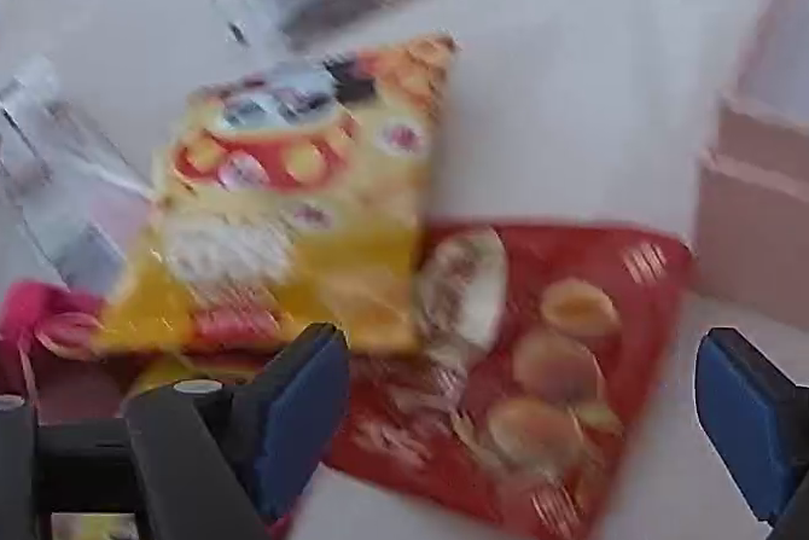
Check whether the width of the red packet at (549, 327) is under 78 millimetres. (Y/N)
Y.
The red packet at (549, 327) is how far from the camera? (Unit: millimeters) Tell me briefly.
195 millimetres from the camera.
